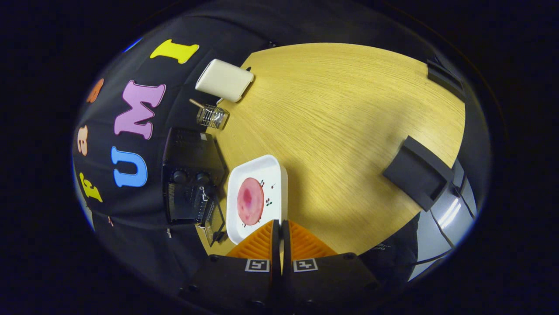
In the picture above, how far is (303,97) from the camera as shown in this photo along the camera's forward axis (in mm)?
237

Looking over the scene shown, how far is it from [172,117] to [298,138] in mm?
732

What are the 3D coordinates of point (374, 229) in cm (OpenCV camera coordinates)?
(11.6, 9.5, 13.6)

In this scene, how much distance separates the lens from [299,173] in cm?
22.6

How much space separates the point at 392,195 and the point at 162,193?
484 mm

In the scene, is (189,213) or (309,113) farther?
(189,213)

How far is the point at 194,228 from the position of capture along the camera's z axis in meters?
0.809

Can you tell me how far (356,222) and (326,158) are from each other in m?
0.112

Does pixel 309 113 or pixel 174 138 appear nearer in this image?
pixel 309 113

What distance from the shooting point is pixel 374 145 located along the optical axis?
153mm

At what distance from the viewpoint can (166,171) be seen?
24.8cm

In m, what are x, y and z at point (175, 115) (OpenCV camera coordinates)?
(-0.574, -0.290, 0.561)

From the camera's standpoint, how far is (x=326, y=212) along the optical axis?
0.187m

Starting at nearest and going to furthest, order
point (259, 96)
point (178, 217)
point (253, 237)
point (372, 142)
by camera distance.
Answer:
point (253, 237), point (372, 142), point (259, 96), point (178, 217)

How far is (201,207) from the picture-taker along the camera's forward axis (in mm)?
413

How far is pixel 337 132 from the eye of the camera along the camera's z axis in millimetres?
189

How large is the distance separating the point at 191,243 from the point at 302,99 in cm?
110.5

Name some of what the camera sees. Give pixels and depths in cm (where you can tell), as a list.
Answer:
- wooden table (341, 114): 18.7 cm
- white square plate (273, 174)
- cream-white box (223, 79): 29.7 cm
- black holder (417, 173)
- black toaster oven (190, 162): 29.7 cm
- small glass jar (212, 116)
